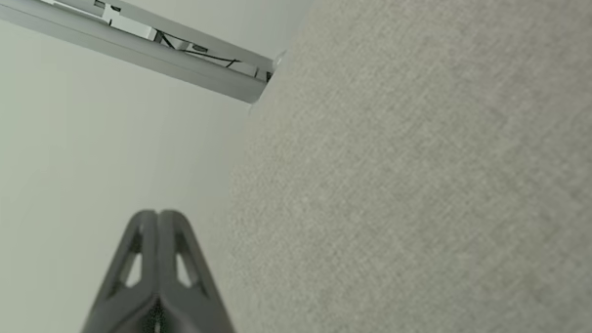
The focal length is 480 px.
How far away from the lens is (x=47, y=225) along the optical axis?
2.367ft

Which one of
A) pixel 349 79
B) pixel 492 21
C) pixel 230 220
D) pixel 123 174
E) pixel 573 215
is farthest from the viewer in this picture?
pixel 123 174

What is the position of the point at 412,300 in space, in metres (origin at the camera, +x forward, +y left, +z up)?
(0.188, -0.041, -0.049)

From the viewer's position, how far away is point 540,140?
6.68 inches

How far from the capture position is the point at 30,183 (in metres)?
0.678

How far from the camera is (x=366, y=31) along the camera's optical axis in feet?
0.912

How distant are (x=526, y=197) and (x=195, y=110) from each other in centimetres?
59.1

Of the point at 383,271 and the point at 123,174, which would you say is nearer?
the point at 383,271

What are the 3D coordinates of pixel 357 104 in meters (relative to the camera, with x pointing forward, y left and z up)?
(0.260, -0.028, 0.031)

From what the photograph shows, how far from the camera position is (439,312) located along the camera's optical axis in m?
0.178

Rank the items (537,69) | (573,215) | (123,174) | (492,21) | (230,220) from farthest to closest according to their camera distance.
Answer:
(123,174)
(230,220)
(492,21)
(537,69)
(573,215)

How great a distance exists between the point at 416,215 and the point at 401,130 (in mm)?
42

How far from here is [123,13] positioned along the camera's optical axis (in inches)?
24.17

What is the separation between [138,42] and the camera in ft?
2.108

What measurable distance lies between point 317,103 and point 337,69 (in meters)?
0.021

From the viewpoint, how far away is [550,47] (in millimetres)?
178

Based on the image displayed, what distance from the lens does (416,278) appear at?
0.621 ft

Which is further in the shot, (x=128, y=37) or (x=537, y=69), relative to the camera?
(x=128, y=37)

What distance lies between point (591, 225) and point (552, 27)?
0.222 ft

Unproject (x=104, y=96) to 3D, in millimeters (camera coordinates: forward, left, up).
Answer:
(655, 273, 105)

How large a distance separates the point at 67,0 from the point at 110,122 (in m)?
0.178

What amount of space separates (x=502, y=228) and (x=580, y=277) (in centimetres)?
2.7

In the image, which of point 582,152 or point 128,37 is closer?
point 582,152
